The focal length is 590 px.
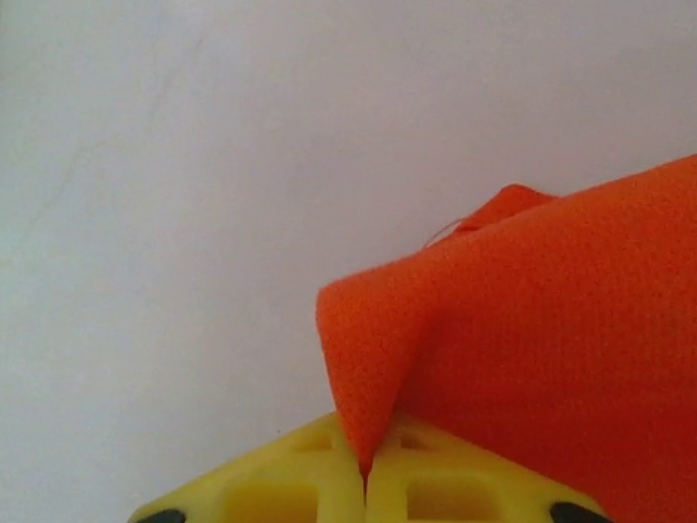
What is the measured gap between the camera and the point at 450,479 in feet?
0.238

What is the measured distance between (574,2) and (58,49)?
0.176m

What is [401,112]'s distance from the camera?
0.153 meters

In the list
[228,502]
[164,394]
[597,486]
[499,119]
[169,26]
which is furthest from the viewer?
[169,26]

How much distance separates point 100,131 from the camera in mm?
194

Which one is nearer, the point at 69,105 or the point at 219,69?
the point at 219,69

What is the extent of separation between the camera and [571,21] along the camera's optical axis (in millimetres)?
139

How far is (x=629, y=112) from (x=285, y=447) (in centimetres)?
10.7

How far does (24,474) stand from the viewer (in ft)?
0.601

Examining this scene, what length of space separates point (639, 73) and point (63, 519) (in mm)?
196

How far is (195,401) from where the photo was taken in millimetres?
164

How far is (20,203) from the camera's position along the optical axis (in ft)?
0.669

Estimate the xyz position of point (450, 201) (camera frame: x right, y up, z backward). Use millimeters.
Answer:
(25, 15, -144)

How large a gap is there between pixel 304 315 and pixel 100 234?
0.256ft

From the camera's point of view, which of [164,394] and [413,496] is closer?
[413,496]

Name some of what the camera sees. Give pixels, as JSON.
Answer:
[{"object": "orange cloth", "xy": [626, 318]}]

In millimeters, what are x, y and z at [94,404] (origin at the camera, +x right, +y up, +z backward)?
(-75, -42, -177)

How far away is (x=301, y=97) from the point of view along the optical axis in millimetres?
166
